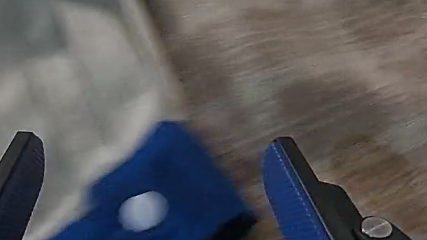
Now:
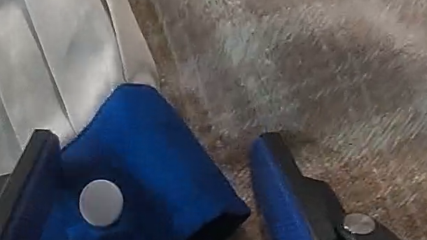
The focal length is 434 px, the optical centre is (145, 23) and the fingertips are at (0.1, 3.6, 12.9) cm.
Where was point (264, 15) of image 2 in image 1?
[270, 67]
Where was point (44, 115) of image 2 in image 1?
[89, 148]
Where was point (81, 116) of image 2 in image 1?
[126, 148]
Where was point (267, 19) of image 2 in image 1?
[272, 70]
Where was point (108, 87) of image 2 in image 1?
[149, 124]
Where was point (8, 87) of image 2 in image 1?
[57, 125]
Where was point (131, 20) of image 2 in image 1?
[162, 71]
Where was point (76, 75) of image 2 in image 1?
[121, 116]
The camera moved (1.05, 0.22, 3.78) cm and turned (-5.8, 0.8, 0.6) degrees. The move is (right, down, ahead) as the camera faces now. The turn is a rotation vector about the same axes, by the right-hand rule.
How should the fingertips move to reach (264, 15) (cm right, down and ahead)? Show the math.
In image 1: (270, 67)
Lens distortion: small
Corrected for the turn = (270, 67) rotated by (5.8, -0.8, -0.6) degrees = (263, 22)
Parallax in y = 22 - 15 = 7 px, too small to triangulate
Depth by eye ≈ 13.5 cm
Right of the camera = (x - centre x) * depth / focal length = (264 - 145) * 13.5 / 434 = 3.7 cm
Down from the camera = (y - centre y) * depth / focal length = (15 - 23) * 13.5 / 434 = -0.2 cm
Offset = (right, down, depth) - fingertips = (3.7, -0.2, 13.5) - (0.1, 3.6, 12.9) = (3.6, -3.8, 0.6) cm
Is that point where the fingertips would close? no
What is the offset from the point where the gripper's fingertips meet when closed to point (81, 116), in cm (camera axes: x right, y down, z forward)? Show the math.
In image 1: (126, 148)
Lens distortion: small
Corrected for the turn = (126, 148) rotated by (5.8, -0.8, -0.6) degrees = (121, 102)
Parallax in x = 121 - 81 = 40 px
Pixels from centre = 121 - 145 = -24 px
Depth = (focal length * move right - pixels from centre * move ahead) / parallax = (434 * 1.05 - (-24) * 3.78) / 40 = (455.7 - (-90.72)) / 40 = 546.42 / 40 = 13.7 cm
Right of the camera = (x - centre x) * depth / focal length = (81 - 145) * 13.7 / 434 = -2.0 cm
Down from the camera = (y - centre y) * depth / focal length = (116 - 23) * 13.7 / 434 = 2.9 cm
Offset = (right, down, depth) - fingertips = (-2.0, 2.9, 13.7) - (0.1, 3.6, 12.9) = (-2.1, -0.7, 0.8) cm
Is that point where the fingertips would close? maybe
